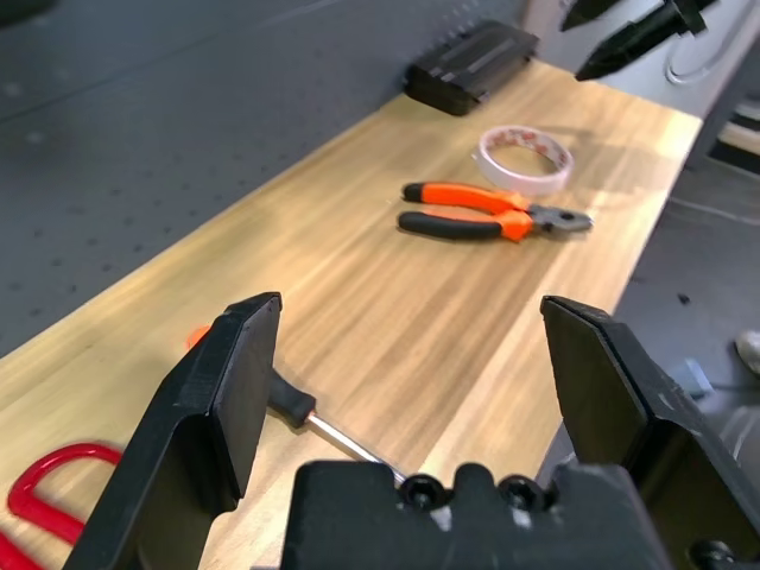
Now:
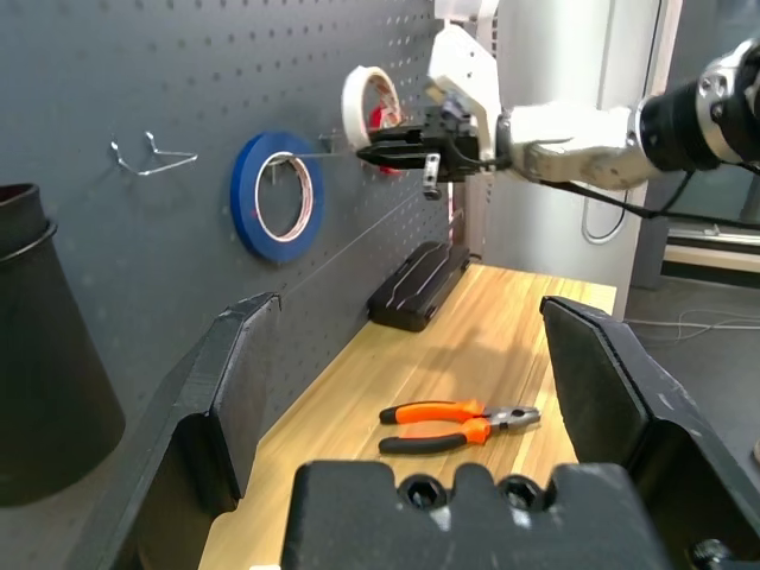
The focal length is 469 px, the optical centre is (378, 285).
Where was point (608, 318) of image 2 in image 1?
on the gripper
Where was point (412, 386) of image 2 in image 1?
[447, 168]
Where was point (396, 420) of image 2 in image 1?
[421, 199]
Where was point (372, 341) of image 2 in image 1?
[404, 115]
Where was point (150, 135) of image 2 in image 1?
out of view
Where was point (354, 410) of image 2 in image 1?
[374, 179]
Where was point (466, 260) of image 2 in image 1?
[530, 51]
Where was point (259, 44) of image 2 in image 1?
out of view
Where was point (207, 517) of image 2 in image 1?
on the gripper
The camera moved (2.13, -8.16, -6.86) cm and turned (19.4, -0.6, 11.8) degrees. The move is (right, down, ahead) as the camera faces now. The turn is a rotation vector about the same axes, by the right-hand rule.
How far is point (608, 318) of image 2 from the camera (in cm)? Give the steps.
Same point in image 1: it moves with the camera, so can't triangulate
Depth by eye ≈ 10.2 cm
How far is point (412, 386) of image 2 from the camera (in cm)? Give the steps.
Same point in image 1: (447, 168)
Lens distortion: small
With the camera's turn undone = (447, 168) rotated by (-19.4, 0.6, -11.8) degrees = (441, 316)
Shift in y = 316 - 386 = -70 px
Pixels from centre = 316 - 285 = 31 px
Depth = (focal length × move down - pixels from centre × move ahead) / shift = (469 × (-8.16) - 31 × (-6.86)) / (-70) = (-3827.04 - (-212.66)) / (-70) = -3614.38 / (-70) = 51.6 cm
